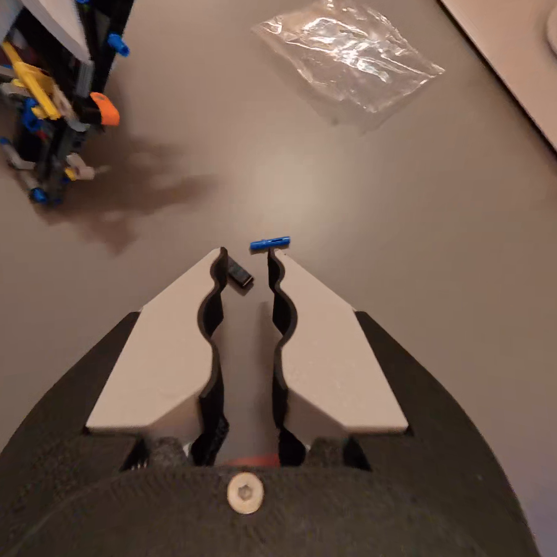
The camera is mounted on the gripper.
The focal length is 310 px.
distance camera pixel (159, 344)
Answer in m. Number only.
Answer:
0.079
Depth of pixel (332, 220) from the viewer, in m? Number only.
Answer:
0.196
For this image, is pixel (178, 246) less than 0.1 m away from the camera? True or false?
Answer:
False
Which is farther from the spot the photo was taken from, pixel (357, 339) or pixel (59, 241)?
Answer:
pixel (59, 241)
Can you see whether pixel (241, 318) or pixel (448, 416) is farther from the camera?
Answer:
pixel (241, 318)
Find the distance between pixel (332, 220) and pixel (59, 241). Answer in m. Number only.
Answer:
0.170
